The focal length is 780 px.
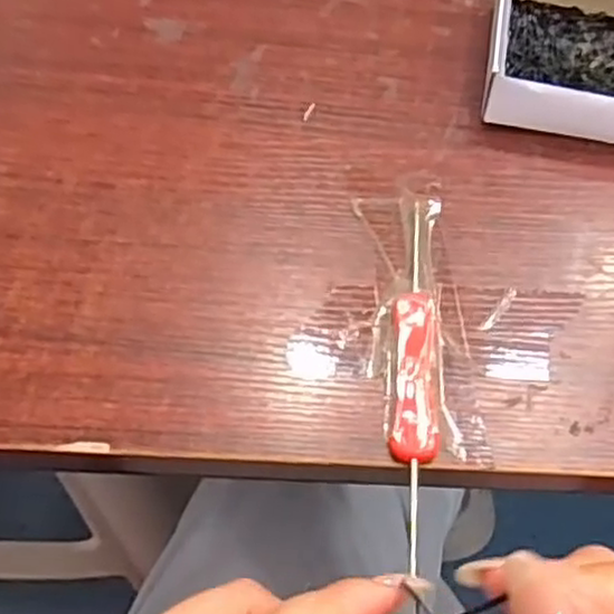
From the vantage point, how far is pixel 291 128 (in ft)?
1.140

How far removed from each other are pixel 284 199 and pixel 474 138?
0.093 m

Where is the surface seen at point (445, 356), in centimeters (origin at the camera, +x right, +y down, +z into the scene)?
(5.0, 1.8, 27.7)

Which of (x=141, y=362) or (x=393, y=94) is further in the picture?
(x=393, y=94)

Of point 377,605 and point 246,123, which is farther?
point 246,123

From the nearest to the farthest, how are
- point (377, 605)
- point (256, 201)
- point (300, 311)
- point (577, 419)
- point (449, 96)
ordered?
1. point (377, 605)
2. point (577, 419)
3. point (300, 311)
4. point (256, 201)
5. point (449, 96)

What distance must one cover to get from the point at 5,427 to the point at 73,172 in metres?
0.113

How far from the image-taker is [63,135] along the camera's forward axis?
345 mm

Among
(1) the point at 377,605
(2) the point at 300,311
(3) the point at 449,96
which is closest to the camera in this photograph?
(1) the point at 377,605

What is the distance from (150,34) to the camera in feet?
1.262

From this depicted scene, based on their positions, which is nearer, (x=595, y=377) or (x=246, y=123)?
(x=595, y=377)

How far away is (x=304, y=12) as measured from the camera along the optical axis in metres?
0.396

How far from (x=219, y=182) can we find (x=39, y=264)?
76 millimetres

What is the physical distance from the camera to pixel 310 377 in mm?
277

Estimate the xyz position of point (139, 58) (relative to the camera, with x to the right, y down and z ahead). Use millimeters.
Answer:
(-77, -117, 375)

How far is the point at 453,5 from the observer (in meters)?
0.399

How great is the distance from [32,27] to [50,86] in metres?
0.046

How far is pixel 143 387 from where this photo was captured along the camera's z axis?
0.278m

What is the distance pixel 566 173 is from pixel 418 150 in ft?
0.218

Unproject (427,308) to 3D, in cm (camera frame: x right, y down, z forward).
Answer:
(4.5, 0.0, 28.5)

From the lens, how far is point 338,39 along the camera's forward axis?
1.253 feet

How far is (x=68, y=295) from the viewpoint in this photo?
300 mm

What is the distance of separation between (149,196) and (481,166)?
14.1 centimetres
